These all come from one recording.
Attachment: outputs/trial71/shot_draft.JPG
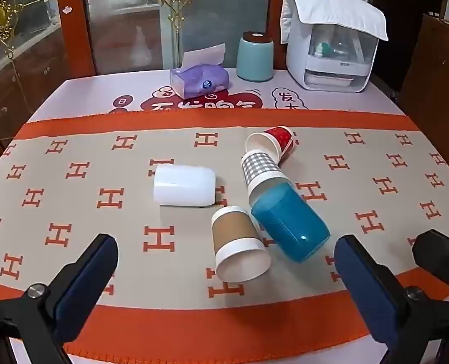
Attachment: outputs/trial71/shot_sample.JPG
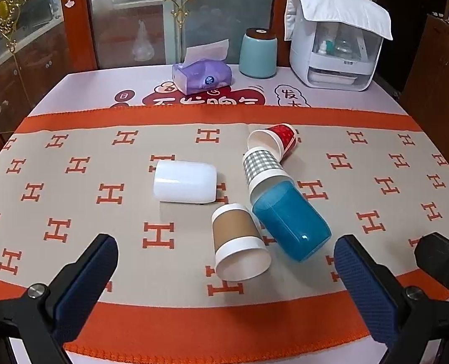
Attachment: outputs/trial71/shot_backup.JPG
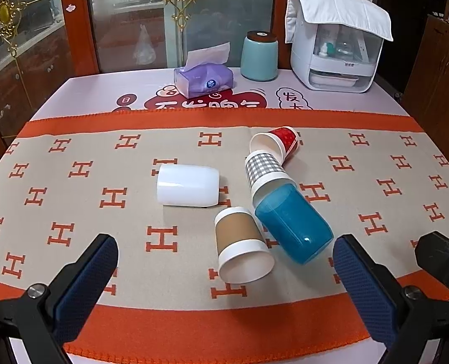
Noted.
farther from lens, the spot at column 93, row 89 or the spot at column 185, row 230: the spot at column 93, row 89
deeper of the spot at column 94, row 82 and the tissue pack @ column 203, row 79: the spot at column 94, row 82
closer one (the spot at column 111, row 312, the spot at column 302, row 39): the spot at column 111, row 312
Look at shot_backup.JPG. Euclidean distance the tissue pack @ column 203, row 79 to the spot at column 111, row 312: 21.9 inches
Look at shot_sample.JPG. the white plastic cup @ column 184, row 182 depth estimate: 14.6 inches
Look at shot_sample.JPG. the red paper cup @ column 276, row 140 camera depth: 16.5 inches
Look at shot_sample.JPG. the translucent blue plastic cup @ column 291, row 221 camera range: 13.0 inches
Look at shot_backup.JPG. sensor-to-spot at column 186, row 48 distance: 30.6 inches
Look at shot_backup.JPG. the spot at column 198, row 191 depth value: 14.8 inches
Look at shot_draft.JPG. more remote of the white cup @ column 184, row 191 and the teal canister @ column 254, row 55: the teal canister
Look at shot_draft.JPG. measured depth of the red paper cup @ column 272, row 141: 16.7 inches
